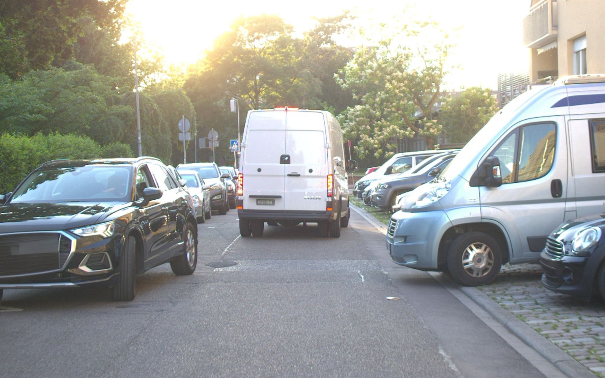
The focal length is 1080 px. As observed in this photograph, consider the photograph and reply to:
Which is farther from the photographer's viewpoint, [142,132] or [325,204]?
[142,132]

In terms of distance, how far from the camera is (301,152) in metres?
21.0

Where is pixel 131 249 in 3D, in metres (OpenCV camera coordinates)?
(-1.80, 0.68, 11.54)

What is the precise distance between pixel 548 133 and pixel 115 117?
1621 inches

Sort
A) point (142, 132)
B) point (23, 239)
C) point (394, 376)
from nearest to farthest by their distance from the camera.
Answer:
point (394, 376)
point (23, 239)
point (142, 132)

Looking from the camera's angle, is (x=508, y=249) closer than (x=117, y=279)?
No

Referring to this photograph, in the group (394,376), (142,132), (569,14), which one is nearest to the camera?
(394,376)

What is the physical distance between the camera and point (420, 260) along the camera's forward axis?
1330cm

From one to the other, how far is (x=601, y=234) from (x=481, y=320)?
4.99 ft

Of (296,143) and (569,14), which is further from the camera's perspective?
(569,14)

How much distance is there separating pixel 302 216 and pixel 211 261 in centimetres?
481

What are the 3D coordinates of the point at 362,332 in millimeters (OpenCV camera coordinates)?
(551, 1296, 9534)

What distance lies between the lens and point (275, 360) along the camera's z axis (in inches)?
317

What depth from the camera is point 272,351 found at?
27.6ft

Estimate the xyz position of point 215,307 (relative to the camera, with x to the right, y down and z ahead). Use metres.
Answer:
(-0.86, 1.24, 10.95)

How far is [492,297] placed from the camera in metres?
11.8

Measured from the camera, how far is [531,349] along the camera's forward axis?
8740 millimetres

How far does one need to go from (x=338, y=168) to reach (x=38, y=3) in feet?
26.9

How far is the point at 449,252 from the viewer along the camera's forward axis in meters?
13.3

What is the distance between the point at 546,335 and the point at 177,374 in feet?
11.4

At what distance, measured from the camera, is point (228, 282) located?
1334 cm

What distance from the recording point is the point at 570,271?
35.1ft

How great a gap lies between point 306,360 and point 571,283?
12.1 feet
